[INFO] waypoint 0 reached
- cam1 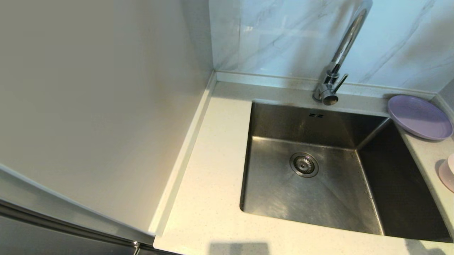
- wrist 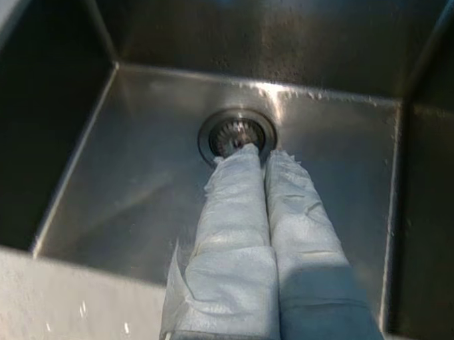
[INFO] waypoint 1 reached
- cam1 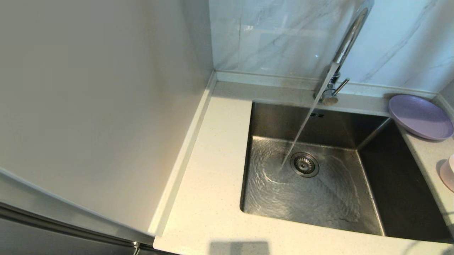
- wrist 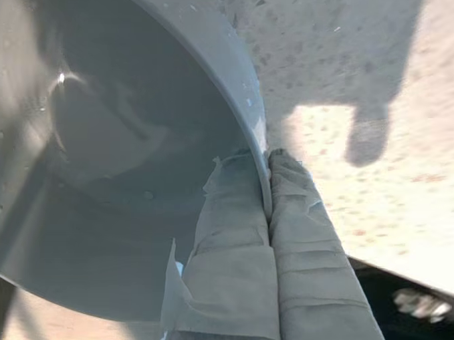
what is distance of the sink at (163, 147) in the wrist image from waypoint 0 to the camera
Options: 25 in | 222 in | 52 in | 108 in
25 in

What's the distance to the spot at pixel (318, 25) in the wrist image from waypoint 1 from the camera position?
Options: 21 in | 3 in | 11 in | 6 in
6 in

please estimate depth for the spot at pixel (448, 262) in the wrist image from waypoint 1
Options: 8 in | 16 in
8 in

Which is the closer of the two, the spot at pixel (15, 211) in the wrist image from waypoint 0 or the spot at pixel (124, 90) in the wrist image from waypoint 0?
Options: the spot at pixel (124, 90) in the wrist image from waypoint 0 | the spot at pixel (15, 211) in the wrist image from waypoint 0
the spot at pixel (15, 211) in the wrist image from waypoint 0

